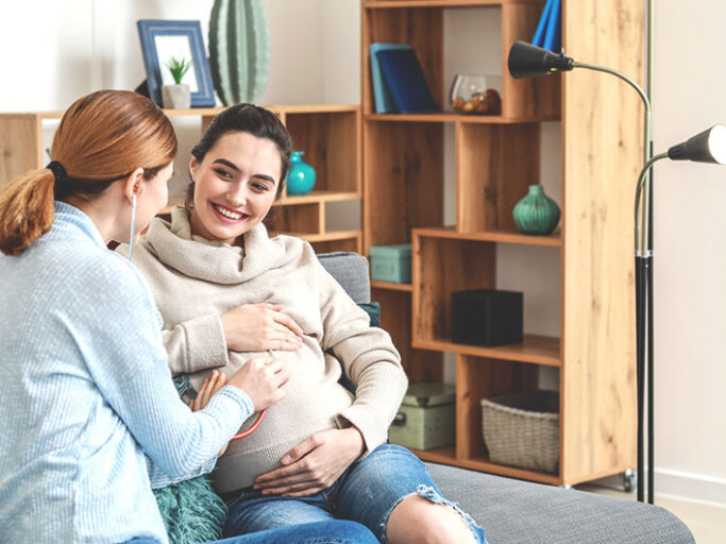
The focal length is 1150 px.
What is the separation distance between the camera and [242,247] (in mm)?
2390

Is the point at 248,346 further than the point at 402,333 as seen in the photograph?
No

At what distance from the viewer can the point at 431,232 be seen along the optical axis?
4001 millimetres

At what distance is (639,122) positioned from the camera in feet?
12.3

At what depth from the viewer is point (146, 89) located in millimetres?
3825

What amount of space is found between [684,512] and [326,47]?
2.28 meters

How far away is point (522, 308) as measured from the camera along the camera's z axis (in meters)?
4.01

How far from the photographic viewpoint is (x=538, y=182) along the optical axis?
4110 millimetres

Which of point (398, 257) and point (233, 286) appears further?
point (398, 257)

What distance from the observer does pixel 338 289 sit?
2457 millimetres

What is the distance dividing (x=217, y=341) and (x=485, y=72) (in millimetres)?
2356

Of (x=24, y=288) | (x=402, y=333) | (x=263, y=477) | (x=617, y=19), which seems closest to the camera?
(x=24, y=288)

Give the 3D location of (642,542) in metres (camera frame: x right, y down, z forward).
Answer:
(0.54, 0.53, 2.25)

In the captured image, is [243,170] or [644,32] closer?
[243,170]

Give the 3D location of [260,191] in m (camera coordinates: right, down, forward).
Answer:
(-0.21, -0.16, 2.34)

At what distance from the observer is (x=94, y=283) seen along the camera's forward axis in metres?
1.63

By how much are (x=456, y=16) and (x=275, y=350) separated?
2.38m

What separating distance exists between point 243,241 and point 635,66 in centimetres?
186

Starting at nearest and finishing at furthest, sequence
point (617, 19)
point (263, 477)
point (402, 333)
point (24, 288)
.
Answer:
point (24, 288) < point (263, 477) < point (617, 19) < point (402, 333)

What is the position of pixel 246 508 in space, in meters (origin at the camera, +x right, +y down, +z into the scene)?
(-0.22, 0.44, 2.13)

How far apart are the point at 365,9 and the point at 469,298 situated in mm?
1100

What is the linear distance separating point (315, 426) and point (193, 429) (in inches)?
18.7

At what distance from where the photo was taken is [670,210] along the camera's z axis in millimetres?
3765
